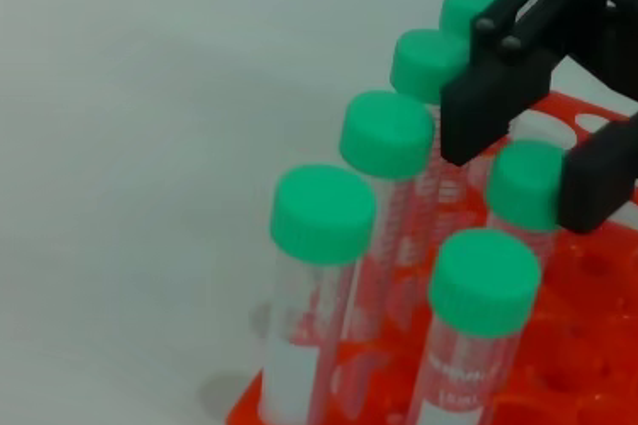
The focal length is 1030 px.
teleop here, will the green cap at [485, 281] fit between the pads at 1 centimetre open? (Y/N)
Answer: N
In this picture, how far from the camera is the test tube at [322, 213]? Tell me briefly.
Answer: Roughly 20.6 centimetres.
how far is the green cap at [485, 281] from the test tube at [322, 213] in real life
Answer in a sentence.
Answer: That's roughly 3.6 centimetres.
